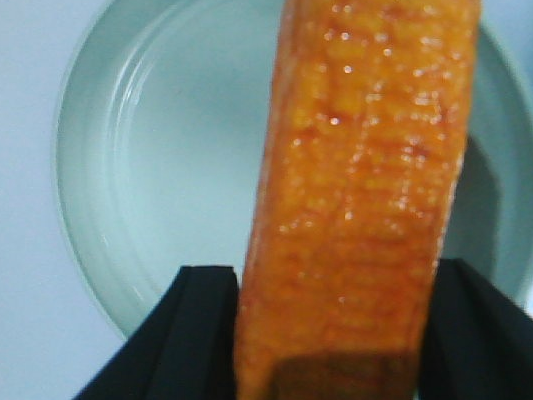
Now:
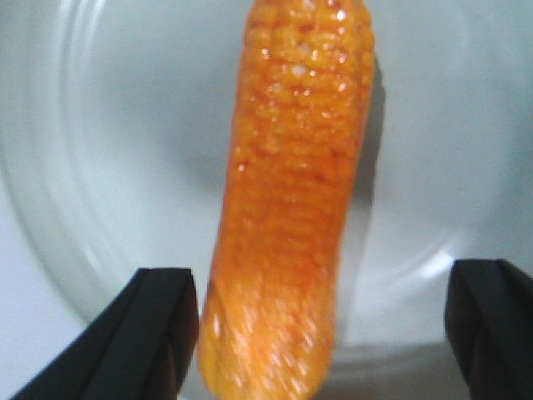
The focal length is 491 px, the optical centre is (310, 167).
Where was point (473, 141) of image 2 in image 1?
hidden
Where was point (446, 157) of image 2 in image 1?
hidden
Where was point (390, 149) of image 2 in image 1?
hidden
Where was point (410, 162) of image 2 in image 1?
hidden
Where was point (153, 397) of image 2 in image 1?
on the gripper
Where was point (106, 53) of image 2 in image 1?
[129, 142]
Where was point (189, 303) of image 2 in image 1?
on the gripper
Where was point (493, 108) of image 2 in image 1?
hidden
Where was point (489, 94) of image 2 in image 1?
hidden
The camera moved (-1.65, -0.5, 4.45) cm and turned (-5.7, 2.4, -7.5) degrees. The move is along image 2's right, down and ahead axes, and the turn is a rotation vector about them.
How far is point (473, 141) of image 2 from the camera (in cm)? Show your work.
Match in image 1: hidden, so can't triangulate
Depth by eye ~ 15.0 cm
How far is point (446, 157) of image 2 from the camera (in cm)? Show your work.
Match in image 1: hidden, so can't triangulate
Depth by eye ~ 15.3 cm
